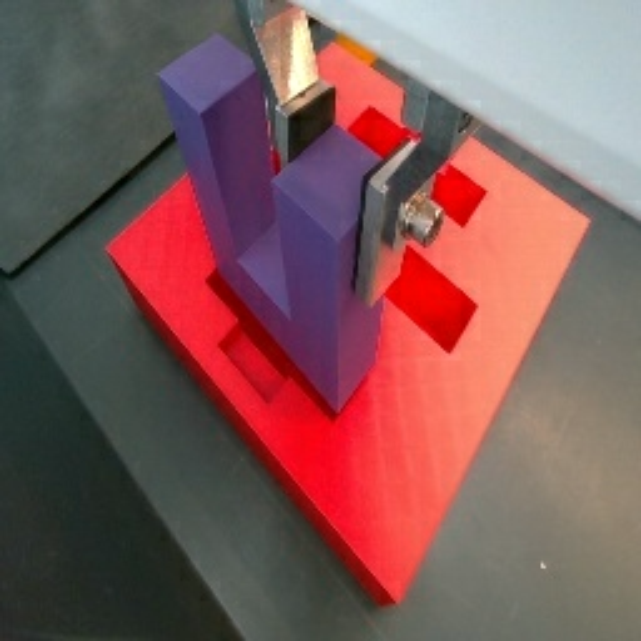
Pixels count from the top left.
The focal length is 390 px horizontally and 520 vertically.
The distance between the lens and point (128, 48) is 33.7 cm.
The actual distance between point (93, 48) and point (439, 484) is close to 36.0 cm.
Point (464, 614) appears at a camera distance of 21.9 cm.
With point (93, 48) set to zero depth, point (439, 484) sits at -12.7 cm.
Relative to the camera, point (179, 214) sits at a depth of 26.2 cm.
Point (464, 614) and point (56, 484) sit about 22.2 cm from each other.
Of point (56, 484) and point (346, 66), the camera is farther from point (346, 66).
